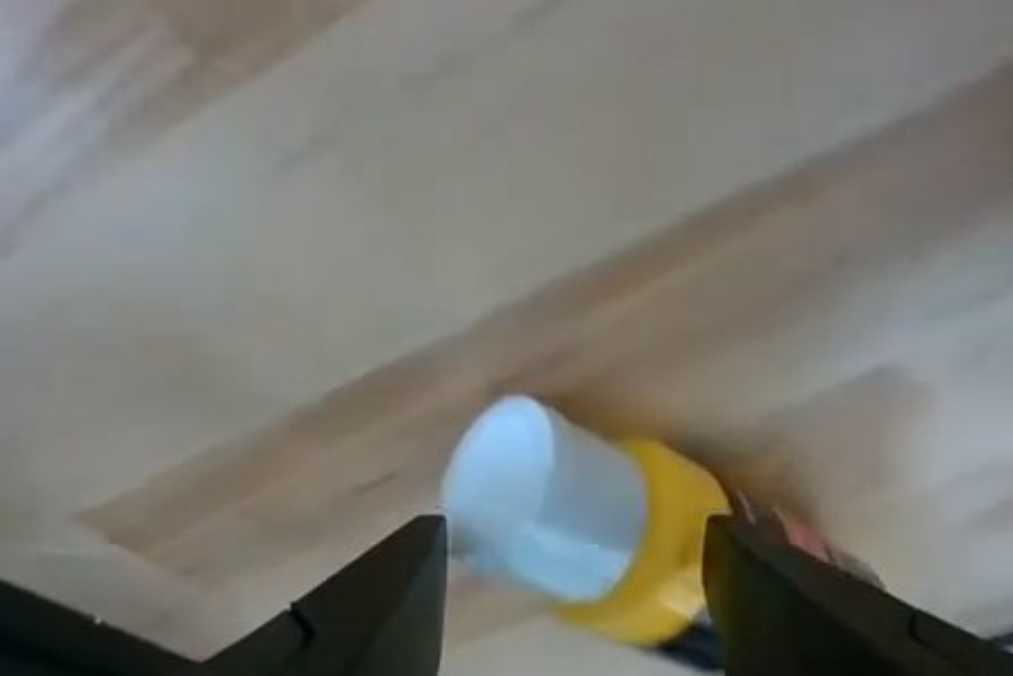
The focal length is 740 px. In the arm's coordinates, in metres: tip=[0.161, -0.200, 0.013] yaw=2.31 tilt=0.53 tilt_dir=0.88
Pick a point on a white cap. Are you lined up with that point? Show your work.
White cap: at (545, 500)
Spot straight below the gripper: (581, 543)
Error right in the image ≈ -0.006 m
Error up in the image ≈ 0.008 m
Image right, in the arm's axes = (cos(yaw), sin(yaw)) = (cos(2.31), sin(2.31)) = (-0.674, 0.739)
Image up, in the arm's axes = (-sin(yaw), cos(yaw)) = (-0.739, -0.674)
Move = error right · image right + error up · image up = -0.006 · (-0.674, 0.739) + 0.008 · (-0.739, -0.674) = (-0.002, -0.010) m
New position = tip + move = (0.161, -0.200) + (-0.002, -0.010) = (0.159, -0.210) m
Length of the move = √((-0.002)² + (-0.010)²) = 0.010 m
Lined up (within 0.02 m)? 0.010 < 0.02, so yes
